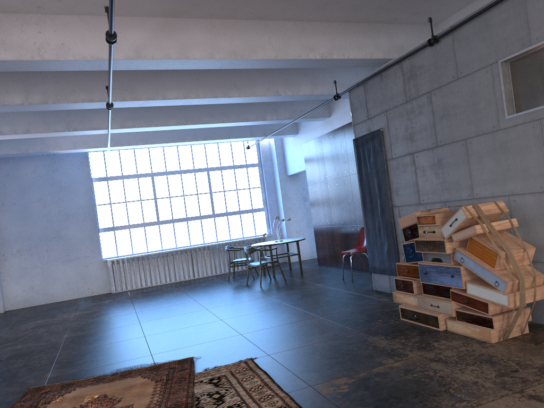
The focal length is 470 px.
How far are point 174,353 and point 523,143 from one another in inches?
175

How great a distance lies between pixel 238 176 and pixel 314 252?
10.3 feet

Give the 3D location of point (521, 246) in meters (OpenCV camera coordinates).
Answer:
(2.17, 0.31, 4.46)

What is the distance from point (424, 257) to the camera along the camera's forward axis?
5293 mm

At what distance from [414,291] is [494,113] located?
2183mm

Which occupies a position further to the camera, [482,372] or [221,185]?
[221,185]

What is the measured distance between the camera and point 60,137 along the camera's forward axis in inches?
410

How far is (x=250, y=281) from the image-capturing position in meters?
10.7

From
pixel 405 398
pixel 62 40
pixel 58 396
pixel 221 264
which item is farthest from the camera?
pixel 221 264

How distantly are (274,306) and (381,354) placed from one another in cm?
323

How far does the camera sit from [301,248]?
13702mm

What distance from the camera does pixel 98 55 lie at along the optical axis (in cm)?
535

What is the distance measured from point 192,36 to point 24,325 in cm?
646

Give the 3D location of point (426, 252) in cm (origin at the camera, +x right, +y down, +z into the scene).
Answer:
(146, 42, 511)

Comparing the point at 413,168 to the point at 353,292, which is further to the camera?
the point at 353,292

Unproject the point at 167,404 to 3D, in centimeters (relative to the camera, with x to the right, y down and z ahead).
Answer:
(-103, 156, 387)

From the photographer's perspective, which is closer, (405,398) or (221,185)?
(405,398)

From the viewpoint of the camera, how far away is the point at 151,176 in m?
12.7

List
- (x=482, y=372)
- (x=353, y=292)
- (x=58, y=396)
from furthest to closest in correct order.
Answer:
(x=353, y=292), (x=58, y=396), (x=482, y=372)

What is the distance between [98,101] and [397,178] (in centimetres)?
457

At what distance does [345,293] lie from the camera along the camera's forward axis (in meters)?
7.79

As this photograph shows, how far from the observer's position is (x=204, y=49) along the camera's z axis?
5.80 metres

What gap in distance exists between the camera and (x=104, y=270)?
476 inches
